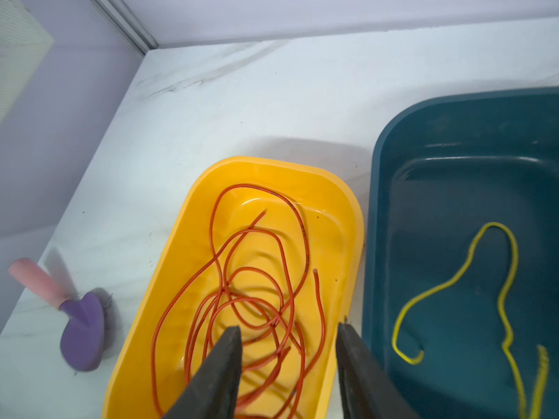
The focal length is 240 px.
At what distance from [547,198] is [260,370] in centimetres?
27.5

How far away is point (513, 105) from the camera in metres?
0.16

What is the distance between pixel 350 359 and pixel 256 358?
17.5 centimetres

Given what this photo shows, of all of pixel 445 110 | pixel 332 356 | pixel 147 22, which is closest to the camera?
pixel 332 356

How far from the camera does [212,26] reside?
40.9cm

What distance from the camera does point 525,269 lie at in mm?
175

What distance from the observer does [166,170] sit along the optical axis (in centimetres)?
34.4

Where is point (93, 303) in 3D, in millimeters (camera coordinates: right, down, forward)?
(-233, 110, 304)

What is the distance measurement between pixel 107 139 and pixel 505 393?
57.4 cm

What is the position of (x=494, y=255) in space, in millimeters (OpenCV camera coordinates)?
(173, 34, 184)

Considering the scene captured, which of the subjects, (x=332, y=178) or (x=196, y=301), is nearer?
(x=332, y=178)

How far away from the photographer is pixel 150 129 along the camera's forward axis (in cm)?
38.6

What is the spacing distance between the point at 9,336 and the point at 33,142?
0.27 m

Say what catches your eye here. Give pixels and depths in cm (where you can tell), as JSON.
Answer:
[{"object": "yellow rectangular plastic tub", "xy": [339, 217]}, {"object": "dark teal plastic tub", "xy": [463, 126], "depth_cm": 18.4}]

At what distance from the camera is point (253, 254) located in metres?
0.25

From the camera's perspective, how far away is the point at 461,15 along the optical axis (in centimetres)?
27.2

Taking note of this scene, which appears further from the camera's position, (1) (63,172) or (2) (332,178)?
(1) (63,172)

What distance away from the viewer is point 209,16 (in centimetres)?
39.4
